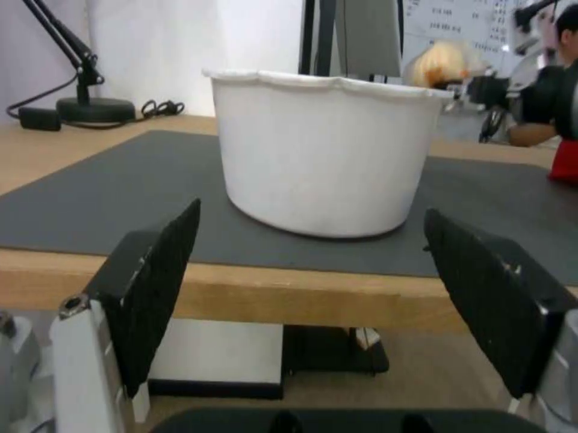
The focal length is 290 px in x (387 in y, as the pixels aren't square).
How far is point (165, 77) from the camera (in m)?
0.778
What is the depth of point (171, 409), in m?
1.027
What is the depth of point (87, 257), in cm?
20.8
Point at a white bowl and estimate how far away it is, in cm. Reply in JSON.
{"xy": [324, 155], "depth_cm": 21.7}
